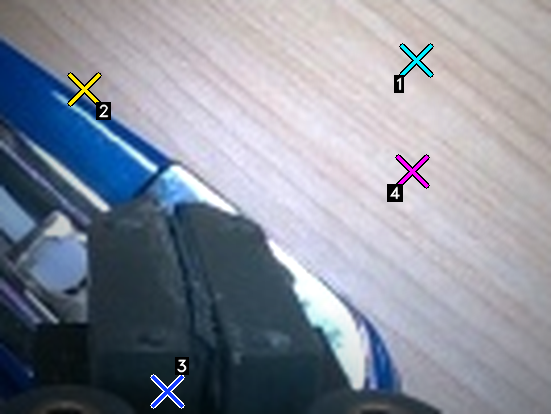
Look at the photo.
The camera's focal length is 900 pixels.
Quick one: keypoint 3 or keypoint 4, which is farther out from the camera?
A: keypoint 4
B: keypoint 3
A: keypoint 4
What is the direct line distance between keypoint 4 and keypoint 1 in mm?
23 mm
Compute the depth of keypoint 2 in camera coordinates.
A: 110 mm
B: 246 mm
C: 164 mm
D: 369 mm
C: 164 mm
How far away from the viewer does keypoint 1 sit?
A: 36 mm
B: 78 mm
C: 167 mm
C: 167 mm
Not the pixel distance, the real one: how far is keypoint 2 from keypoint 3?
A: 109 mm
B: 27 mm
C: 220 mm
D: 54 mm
A: 109 mm
